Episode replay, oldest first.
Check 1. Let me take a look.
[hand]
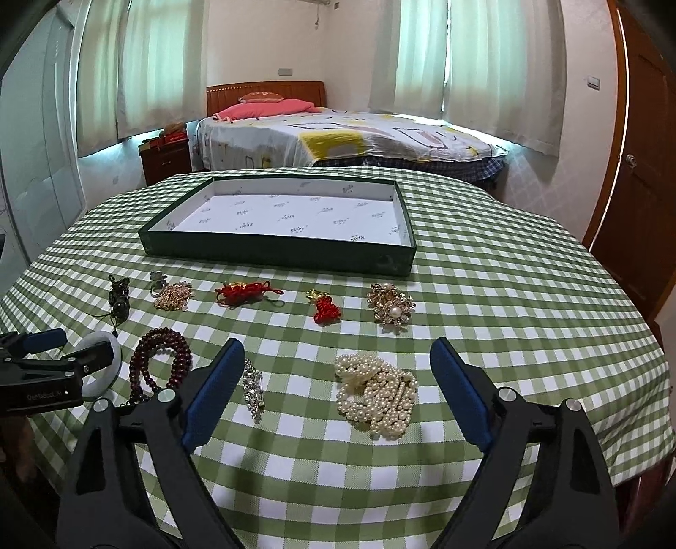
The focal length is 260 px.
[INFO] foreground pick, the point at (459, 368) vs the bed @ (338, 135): the point at (459, 368)
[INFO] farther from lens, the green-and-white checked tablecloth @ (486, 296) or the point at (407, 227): the point at (407, 227)
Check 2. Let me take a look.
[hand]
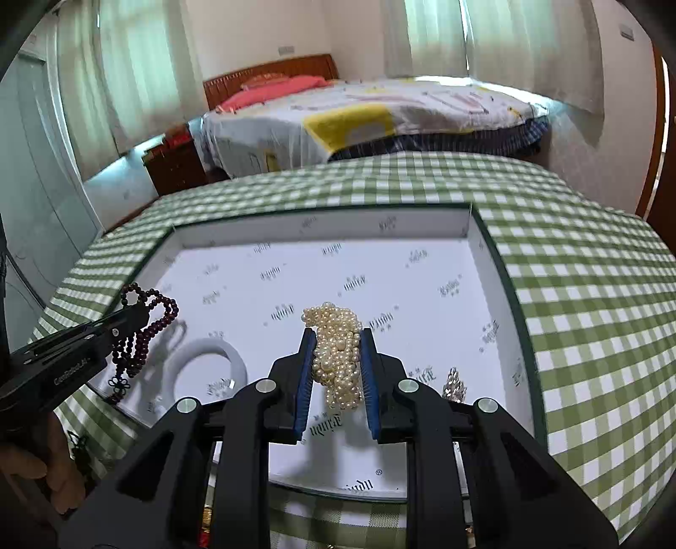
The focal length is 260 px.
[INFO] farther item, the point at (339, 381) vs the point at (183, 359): the point at (183, 359)
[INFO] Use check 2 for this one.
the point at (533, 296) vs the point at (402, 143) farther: the point at (402, 143)
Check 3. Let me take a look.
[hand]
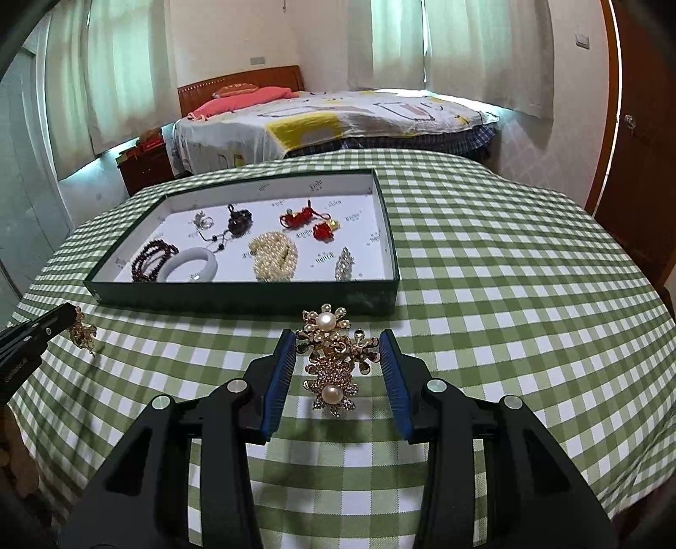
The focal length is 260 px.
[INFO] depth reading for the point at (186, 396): 14 centimetres
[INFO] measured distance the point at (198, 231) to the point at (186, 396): 23 centimetres
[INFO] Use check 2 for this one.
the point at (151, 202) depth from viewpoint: 197 centimetres
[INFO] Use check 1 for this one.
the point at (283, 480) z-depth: 11 centimetres
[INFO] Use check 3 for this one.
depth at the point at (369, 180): 33 centimetres
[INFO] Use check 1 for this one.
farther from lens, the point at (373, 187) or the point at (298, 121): the point at (298, 121)
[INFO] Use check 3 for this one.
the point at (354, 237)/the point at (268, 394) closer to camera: the point at (268, 394)
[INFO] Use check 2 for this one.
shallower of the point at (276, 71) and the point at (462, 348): the point at (462, 348)
